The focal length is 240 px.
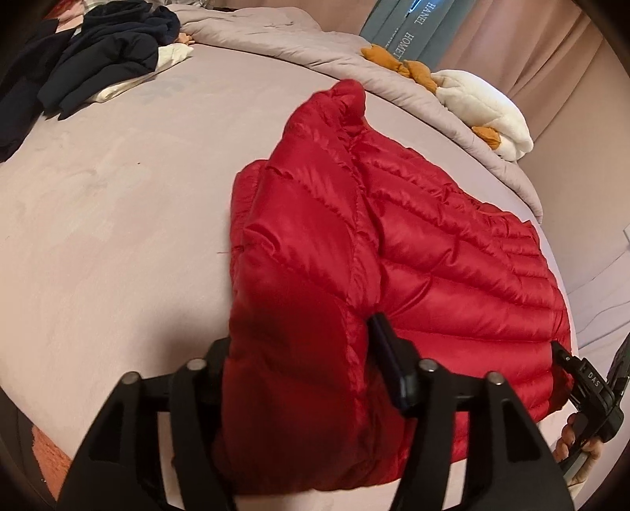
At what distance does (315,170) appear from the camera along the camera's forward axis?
0.105 m

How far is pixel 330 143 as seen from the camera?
12.5cm

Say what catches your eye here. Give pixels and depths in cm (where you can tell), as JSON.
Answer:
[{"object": "rumpled grey duvet", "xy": [276, 43]}, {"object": "pale lilac bed", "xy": [118, 220], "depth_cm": 14.9}]

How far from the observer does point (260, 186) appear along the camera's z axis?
9.7cm

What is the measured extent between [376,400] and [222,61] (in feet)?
2.102

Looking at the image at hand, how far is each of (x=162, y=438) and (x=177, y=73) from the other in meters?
0.547

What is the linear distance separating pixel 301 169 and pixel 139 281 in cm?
13.3

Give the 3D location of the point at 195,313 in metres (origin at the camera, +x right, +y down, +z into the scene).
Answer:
(-0.078, 0.036, 0.142)

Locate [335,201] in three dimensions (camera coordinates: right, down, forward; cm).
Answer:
(0.9, -2.5, 10.4)

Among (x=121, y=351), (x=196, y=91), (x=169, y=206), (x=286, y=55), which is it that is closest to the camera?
(x=121, y=351)

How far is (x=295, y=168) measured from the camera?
0.100 meters

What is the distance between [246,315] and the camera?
72 mm

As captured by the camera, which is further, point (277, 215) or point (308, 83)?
point (308, 83)

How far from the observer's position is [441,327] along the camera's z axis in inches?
4.42

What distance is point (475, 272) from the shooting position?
0.405 feet

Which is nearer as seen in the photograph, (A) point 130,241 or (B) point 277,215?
(B) point 277,215

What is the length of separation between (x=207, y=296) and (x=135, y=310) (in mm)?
54

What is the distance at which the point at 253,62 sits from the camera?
0.427m
